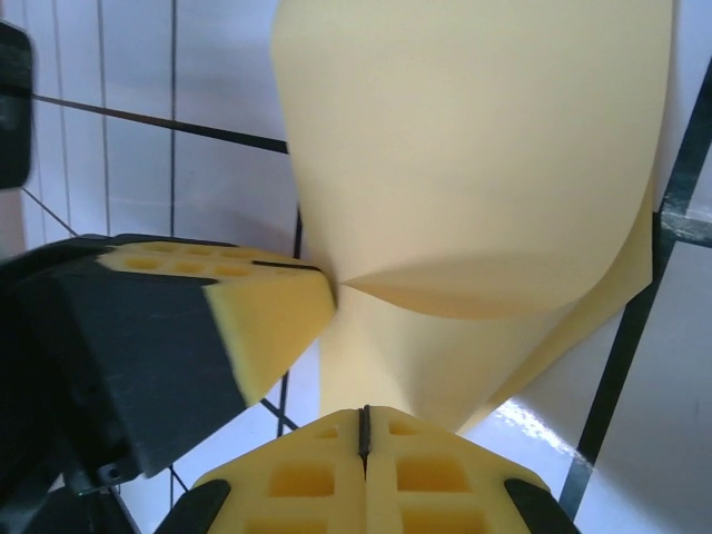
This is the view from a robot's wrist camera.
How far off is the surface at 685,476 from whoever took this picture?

7.9 centimetres.

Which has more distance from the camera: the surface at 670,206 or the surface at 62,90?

The surface at 62,90.

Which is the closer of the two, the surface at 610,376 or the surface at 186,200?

The surface at 610,376.

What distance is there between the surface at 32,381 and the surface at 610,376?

13.2 centimetres.

